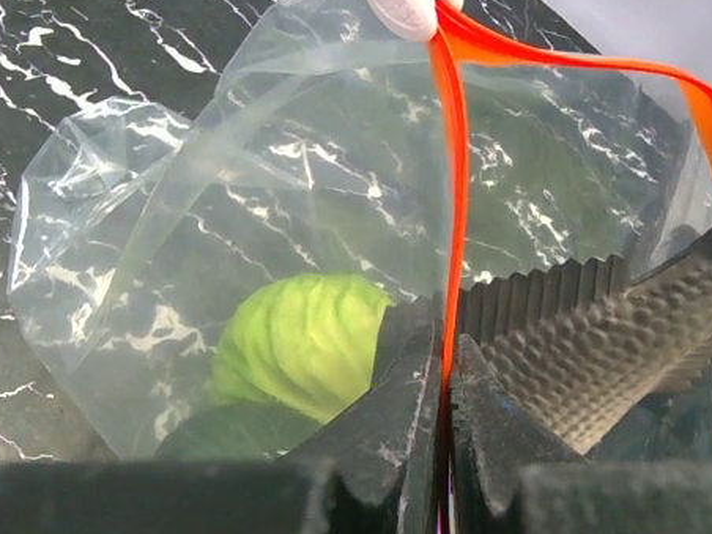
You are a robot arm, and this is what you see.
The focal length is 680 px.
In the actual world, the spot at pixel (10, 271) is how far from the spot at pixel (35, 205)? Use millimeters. 38
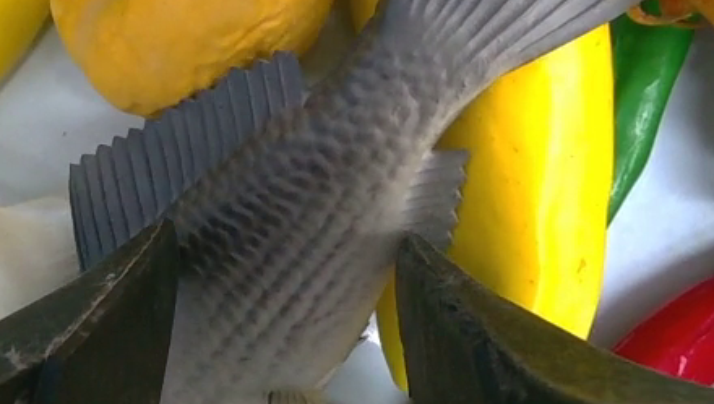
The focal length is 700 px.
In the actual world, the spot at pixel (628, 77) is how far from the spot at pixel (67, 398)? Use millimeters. 150
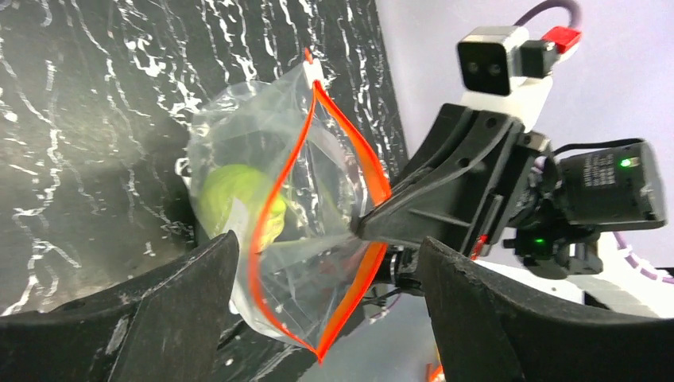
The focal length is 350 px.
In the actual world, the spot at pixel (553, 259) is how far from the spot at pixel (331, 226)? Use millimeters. 224
